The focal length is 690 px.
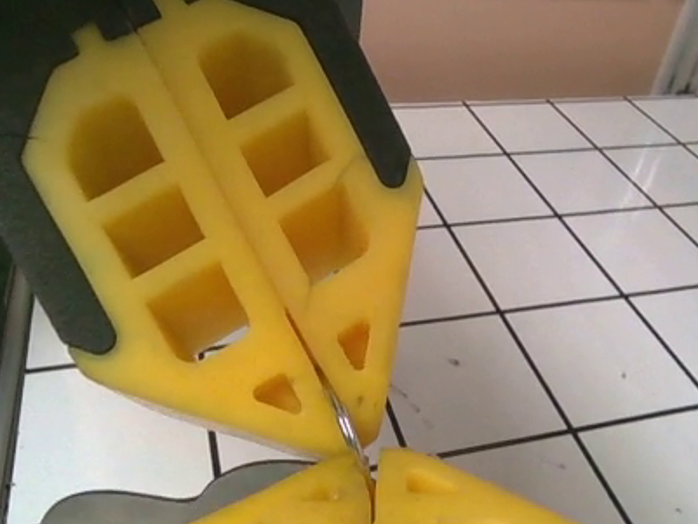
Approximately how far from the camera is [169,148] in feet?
0.282

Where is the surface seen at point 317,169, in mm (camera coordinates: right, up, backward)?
(-4, 12, -90)

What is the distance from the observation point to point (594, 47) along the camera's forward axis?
2.627ft

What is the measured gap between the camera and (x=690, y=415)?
41.3cm

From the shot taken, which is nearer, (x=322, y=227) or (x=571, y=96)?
(x=322, y=227)

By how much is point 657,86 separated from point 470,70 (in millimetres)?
267

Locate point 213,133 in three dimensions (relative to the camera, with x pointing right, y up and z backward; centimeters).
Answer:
(-1.7, 1.6, -8.7)

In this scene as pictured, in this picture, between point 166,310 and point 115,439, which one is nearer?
point 166,310

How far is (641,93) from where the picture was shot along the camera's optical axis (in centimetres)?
86.3

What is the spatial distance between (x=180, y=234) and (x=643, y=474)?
1.180 ft

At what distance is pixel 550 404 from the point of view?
410 millimetres

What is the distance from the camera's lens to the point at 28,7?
0.086 metres

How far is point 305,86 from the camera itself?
9.0 cm

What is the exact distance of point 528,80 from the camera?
2.634 ft

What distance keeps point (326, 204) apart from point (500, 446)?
32.3cm

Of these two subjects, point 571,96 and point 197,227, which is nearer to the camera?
point 197,227

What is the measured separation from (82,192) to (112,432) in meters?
0.313
